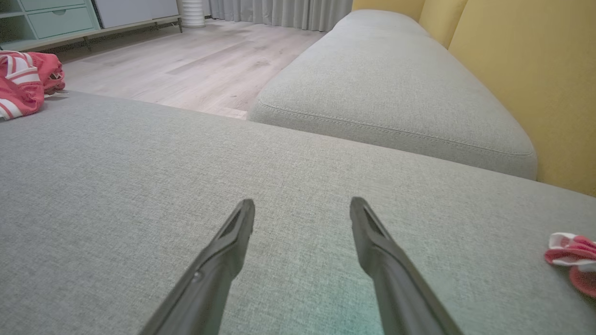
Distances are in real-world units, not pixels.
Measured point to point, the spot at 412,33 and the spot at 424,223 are 124.9 centimeters apart.
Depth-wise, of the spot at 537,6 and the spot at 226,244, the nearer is the spot at 226,244.
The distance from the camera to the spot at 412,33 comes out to 113.7 centimeters.
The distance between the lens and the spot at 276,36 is 274.6 centimeters.
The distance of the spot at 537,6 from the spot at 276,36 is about 256.4 centimeters.
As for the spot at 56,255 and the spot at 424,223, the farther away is the spot at 424,223.
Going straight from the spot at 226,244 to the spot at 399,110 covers 43.2 centimeters.
